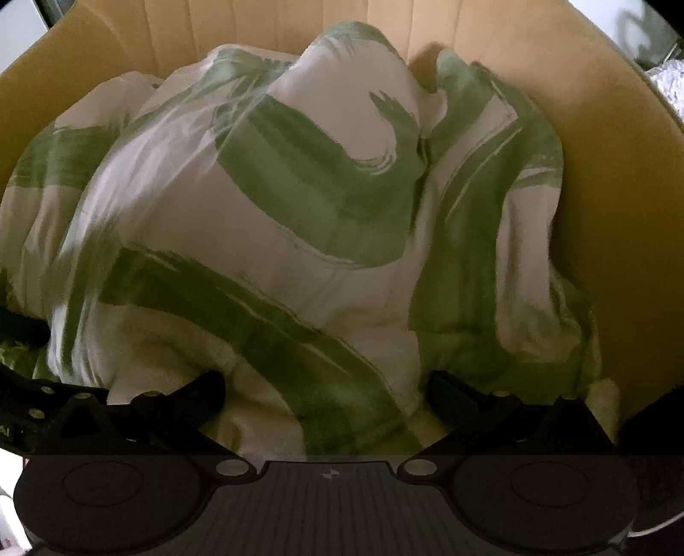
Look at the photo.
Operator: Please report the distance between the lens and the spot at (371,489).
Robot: 5 centimeters
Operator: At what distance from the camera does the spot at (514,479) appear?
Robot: 5 centimeters
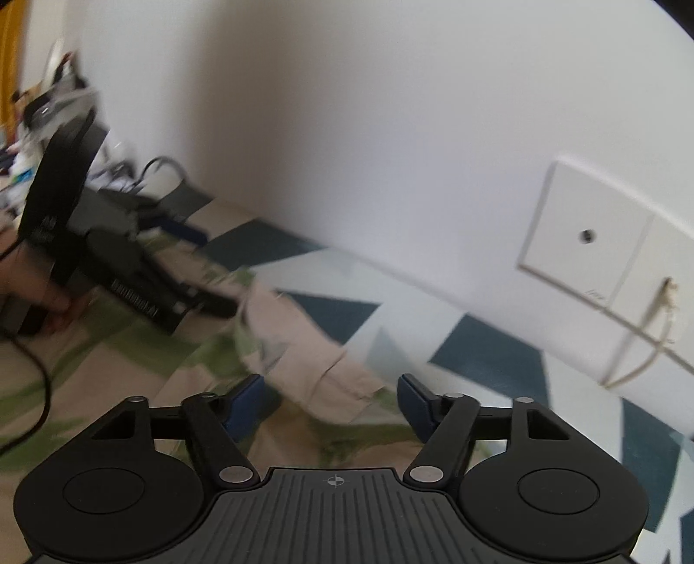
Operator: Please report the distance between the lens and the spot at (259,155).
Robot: 33 centimeters
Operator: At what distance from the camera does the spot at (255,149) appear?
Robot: 33 centimeters
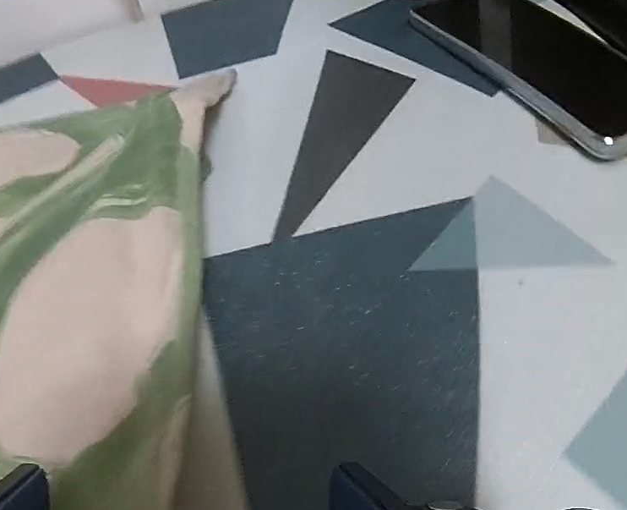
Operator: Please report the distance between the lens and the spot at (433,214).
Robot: 26 centimeters
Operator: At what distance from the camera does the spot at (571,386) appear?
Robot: 20 centimeters
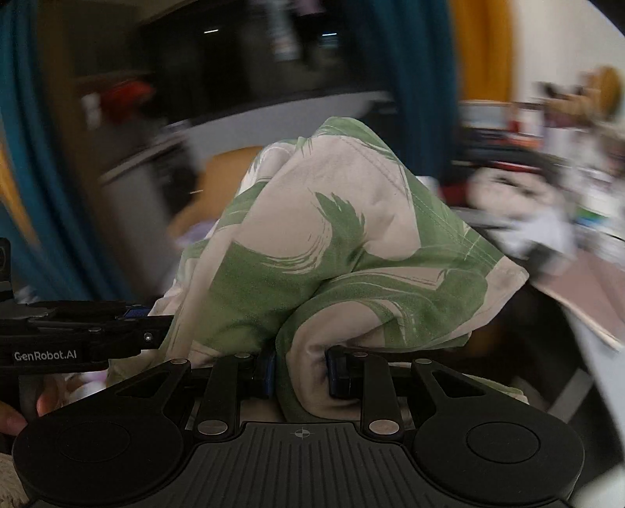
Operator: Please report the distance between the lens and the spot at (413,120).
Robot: 77 centimeters
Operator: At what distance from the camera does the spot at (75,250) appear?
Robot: 127 centimeters
